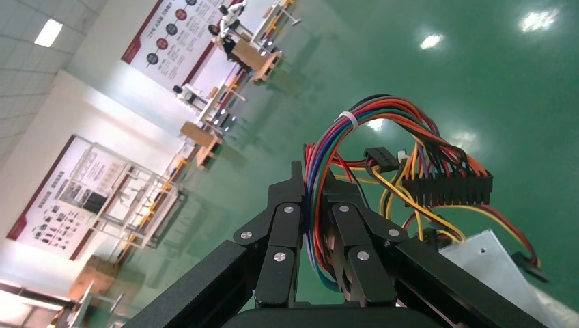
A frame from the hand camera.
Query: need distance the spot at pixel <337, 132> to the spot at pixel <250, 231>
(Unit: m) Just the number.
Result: 0.060
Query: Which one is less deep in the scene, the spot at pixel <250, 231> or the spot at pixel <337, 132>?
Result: spot at pixel <250, 231>
